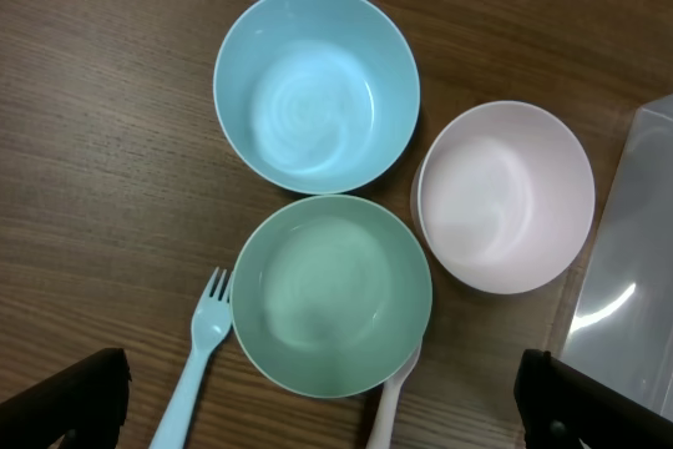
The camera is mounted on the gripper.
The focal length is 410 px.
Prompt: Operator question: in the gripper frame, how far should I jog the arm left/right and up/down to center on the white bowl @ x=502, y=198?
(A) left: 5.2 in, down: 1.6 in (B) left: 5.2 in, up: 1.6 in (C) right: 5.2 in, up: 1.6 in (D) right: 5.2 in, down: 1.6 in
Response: D

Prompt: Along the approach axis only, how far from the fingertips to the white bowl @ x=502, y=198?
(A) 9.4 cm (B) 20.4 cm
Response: B

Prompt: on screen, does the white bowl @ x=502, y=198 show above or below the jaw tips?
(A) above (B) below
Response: A

